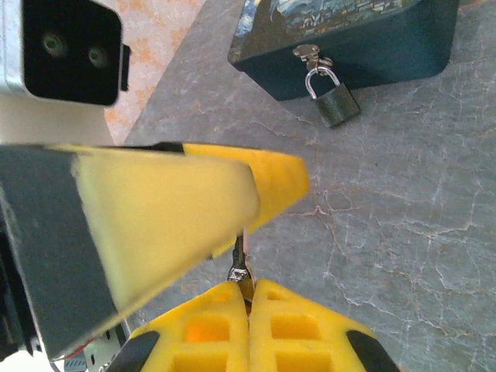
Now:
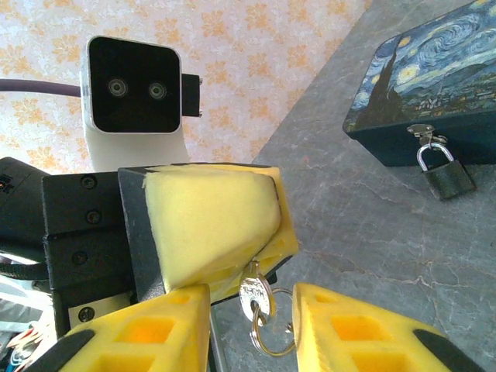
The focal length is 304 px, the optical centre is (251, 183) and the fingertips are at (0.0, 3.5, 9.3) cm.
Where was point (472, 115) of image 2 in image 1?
[354, 28]
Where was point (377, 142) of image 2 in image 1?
[266, 73]
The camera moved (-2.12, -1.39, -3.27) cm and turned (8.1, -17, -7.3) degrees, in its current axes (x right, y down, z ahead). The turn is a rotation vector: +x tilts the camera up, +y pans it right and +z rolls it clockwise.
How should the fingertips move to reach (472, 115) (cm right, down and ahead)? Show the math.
Same point in image 1: (354, 28)
Lens distortion: small
Corrected for the turn = (354, 28) rotated by (-8.1, 17, 7.3) degrees = (478, 80)
Shift in y = 80 − 115 = -35 px
Pixels from centre = 80 − 183 = -103 px
Depth = (focal length × move down − pixels from centre × move ahead) ÷ shift = (304 × (-1.39) − (-103) × (-3.27)) ÷ (-35) = (-422.56 − 336.81) ÷ (-35) = -759.37 ÷ (-35) = 21.7 cm
Right of the camera ≈ 16.0 cm
Down from the camera ≈ -4.9 cm
Offset = (right, down, depth) − fingertips = (16.0, -4.9, 21.7) − (0.0, 3.5, 9.3) = (16.0, -8.4, 12.4) cm
Would the fingertips close on that exact spot? no
